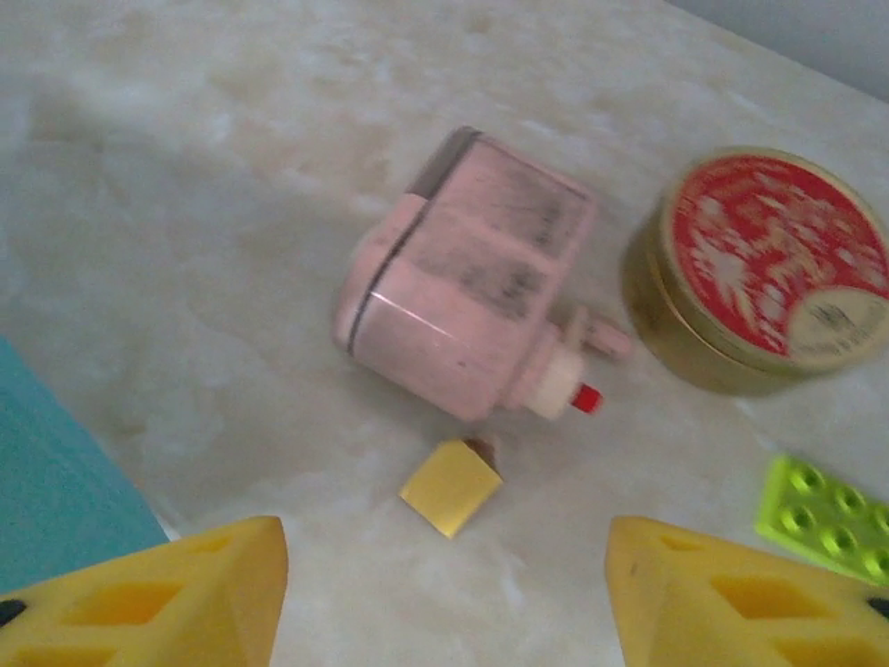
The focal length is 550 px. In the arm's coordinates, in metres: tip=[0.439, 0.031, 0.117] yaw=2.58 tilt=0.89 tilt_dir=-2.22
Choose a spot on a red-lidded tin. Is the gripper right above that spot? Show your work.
Red-lidded tin: pixel (757, 264)
Going straight down, the gripper lands at: (413, 569)
Error right in the image ≈ 0.124 m
Error up in the image ≈ 0.104 m
Image right, in the arm's axes = (cos(yaw), sin(yaw)) = (cos(2.58), sin(2.58)) = (-0.846, 0.533)
Image up, in the arm's axes = (-sin(yaw), cos(yaw)) = (-0.533, -0.846)
Move = error right * image right + error up * image up = 0.124 * (-0.846, 0.533) + 0.104 * (-0.533, -0.846) = (-0.160, -0.022) m
New position = tip + move = (0.439, 0.031) + (-0.160, -0.022) = (0.279, 0.009) m
Distance to move = sqrt((-0.160)^2 + (-0.022)^2) = 0.162 m
Lined up (within 0.02 m)? 0.162 >= 0.02, so no
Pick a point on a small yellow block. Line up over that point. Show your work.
Small yellow block: pixel (449, 487)
Going straight down, the gripper lands at: (413, 569)
Error right in the image ≈ 0.011 m
Error up in the image ≈ 0.027 m
Image right, in the arm's axes = (cos(yaw), sin(yaw)) = (cos(2.58), sin(2.58)) = (-0.846, 0.533)
Image up, in the arm's axes = (-sin(yaw), cos(yaw)) = (-0.533, -0.846)
Move = error right * image right + error up * image up = 0.011 * (-0.846, 0.533) + 0.027 * (-0.533, -0.846) = (-0.024, -0.017) m
New position = tip + move = (0.439, 0.031) + (-0.024, -0.017) = (0.415, 0.014) m
Distance to move = sqrt((-0.024)^2 + (-0.017)^2) = 0.029 m
Lined up already (within 0.02 m)? 0.029 >= 0.02, so no
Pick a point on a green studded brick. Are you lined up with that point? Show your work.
Green studded brick: pixel (828, 513)
Going straight down, the gripper lands at: (413, 569)
Error right in the image ≈ 0.152 m
Error up in the image ≈ 0.018 m
Image right, in the arm's axes = (cos(yaw), sin(yaw)) = (cos(2.58), sin(2.58)) = (-0.846, 0.533)
Image up, in the arm's axes = (-sin(yaw), cos(yaw)) = (-0.533, -0.846)
Move = error right * image right + error up * image up = 0.152 * (-0.846, 0.533) + 0.018 * (-0.533, -0.846) = (-0.138, 0.066) m
New position = tip + move = (0.439, 0.031) + (-0.138, 0.066) = (0.301, 0.097) m
Distance to move = sqrt((-0.138)^2 + 0.066^2) = 0.153 m
Lined up (within 0.02 m)? 0.153 >= 0.02, so no
